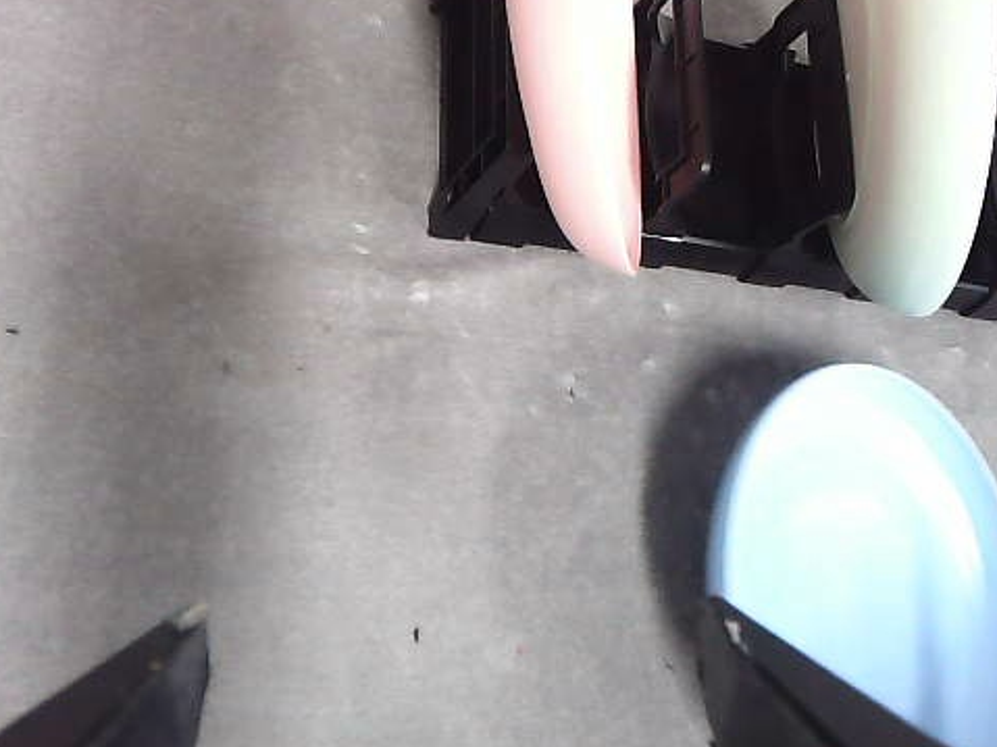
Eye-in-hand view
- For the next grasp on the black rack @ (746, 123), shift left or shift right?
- Right
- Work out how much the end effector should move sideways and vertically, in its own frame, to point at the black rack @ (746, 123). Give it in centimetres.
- Right 13.8 cm / up 3.8 cm
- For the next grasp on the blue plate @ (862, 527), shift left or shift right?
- Right
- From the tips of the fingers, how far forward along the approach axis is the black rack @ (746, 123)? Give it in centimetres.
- 36.5 cm
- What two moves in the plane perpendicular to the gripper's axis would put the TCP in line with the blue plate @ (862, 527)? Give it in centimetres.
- Right 19.1 cm / down 14.0 cm
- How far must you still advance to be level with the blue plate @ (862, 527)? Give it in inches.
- 11.6 in
